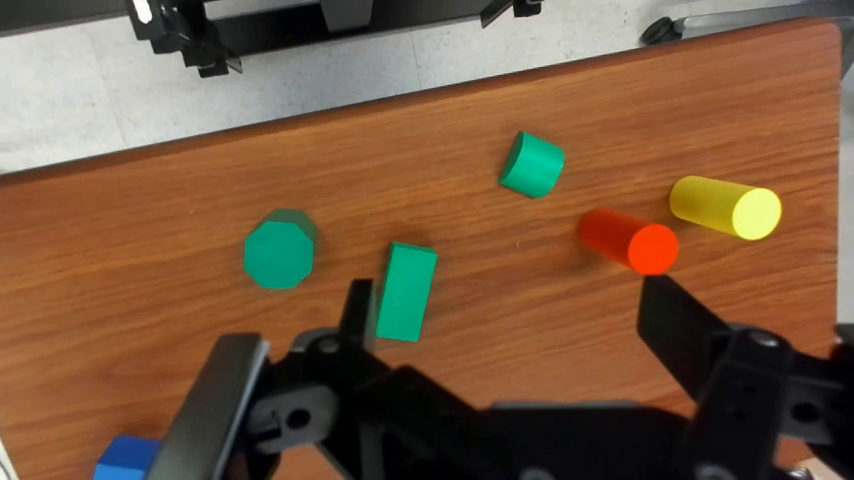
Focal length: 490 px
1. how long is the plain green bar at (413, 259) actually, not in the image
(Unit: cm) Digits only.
6.4
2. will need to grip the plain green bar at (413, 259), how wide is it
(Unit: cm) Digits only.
3.0
